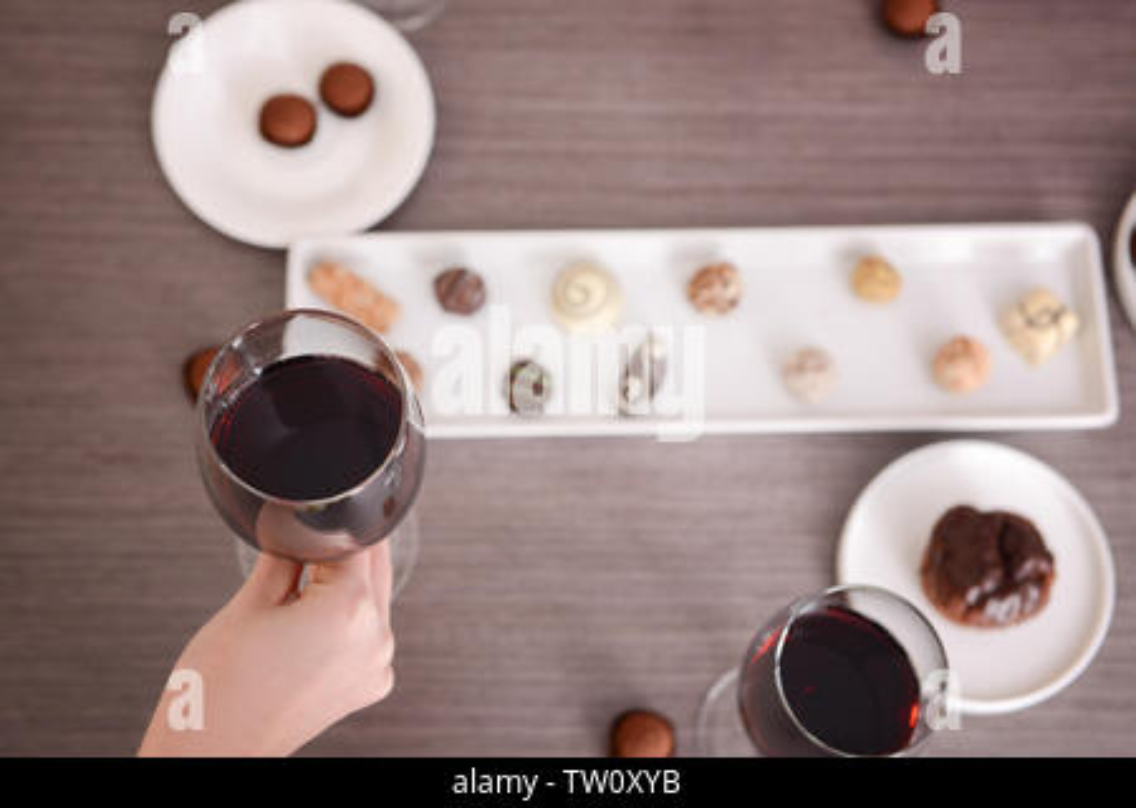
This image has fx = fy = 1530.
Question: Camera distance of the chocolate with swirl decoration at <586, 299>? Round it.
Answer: roughly 28 inches

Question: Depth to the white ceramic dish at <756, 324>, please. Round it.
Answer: roughly 29 inches

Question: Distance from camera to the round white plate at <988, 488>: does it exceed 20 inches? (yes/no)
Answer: yes

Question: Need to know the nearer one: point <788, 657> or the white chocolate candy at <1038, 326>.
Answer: point <788, 657>

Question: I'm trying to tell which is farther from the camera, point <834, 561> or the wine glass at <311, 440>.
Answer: point <834, 561>

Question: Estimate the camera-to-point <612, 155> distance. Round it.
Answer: roughly 29 inches

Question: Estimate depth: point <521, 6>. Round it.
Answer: roughly 30 inches

